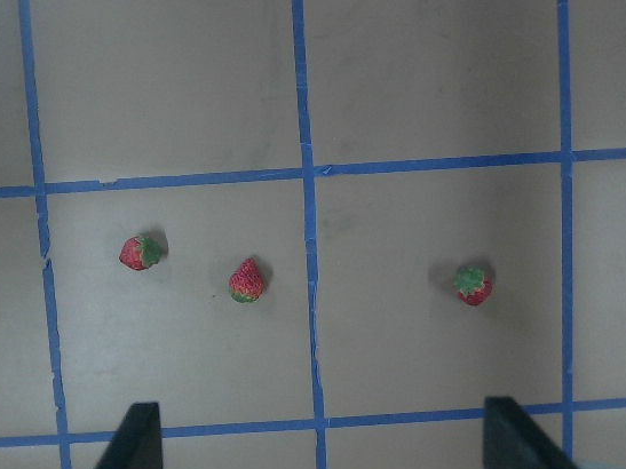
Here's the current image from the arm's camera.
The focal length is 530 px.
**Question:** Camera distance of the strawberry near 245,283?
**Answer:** 46.8 centimetres.

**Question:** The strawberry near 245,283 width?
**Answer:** 3.4 centimetres.

